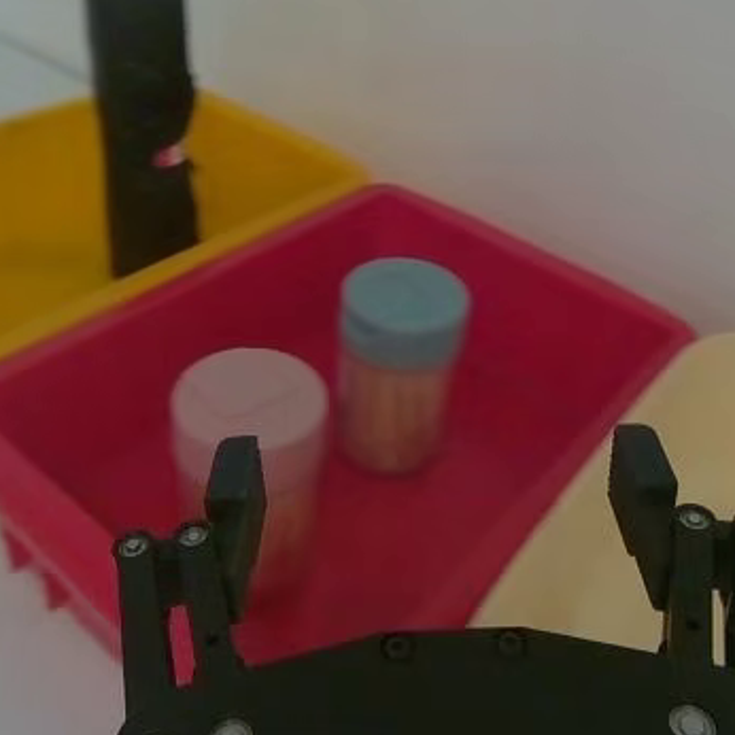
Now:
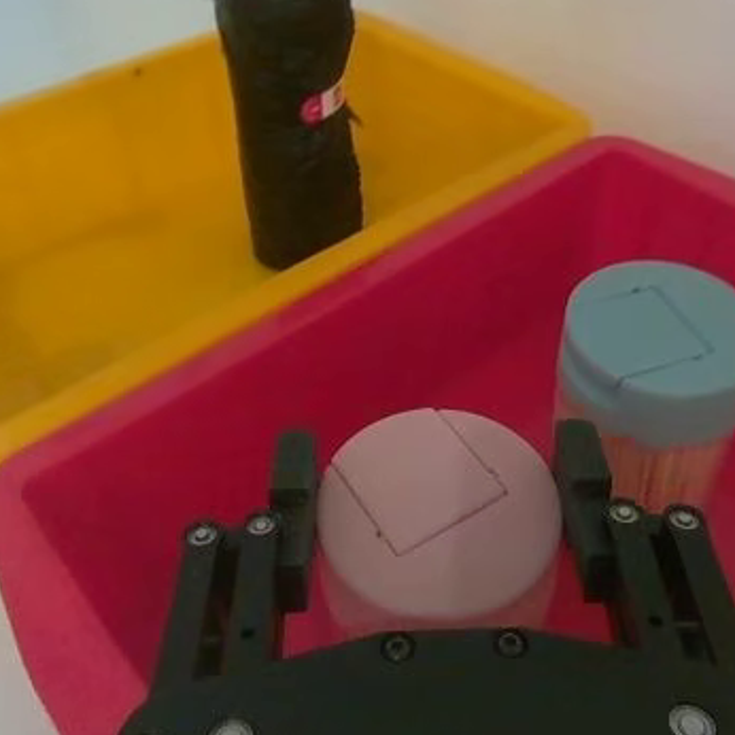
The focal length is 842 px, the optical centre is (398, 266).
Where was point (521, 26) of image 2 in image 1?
[324, 104]
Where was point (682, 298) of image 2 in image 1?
[418, 277]
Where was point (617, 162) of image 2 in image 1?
[387, 201]
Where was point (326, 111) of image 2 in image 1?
[173, 160]
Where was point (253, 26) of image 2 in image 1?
[122, 94]
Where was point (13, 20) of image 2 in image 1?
out of view
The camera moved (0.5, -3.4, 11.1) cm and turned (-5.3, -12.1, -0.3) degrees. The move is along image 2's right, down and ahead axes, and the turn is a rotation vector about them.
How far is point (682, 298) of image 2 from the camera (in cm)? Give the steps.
Match in image 1: (418, 277)
Lens distortion: small
Without the rotation = (418, 277) rotated by (5.3, 12.1, 0.3) degrees = (600, 198)
Parallax in y = 198 - 298 = -100 px
Pixels from centre = 198 - 266 = -68 px
Depth = (focal length × move down - pixels from centre × move ahead) / parallax = (842 × (-3.4) - (-68) × 11.1) / (-100) = (-2862.8 - (-754.8)) / (-100) = -2108 / (-100) = 21.1 cm
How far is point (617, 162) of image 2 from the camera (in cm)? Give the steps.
Match in image 1: (387, 201)
Lens distortion: small
Without the rotation = (387, 201) rotated by (5.3, 12.1, 0.3) degrees = (569, 120)
Parallax in x = 569 - 617 = -48 px
Pixels from centre = 569 - 398 = 171 px
Depth = (focal length × move right - pixels from centre × move ahead) / parallax = (842 × 0.5 - 171 × 11.1) / (-48) = (421 - 1898.1) / (-48) = -1477.1 / (-48) = 30.8 cm
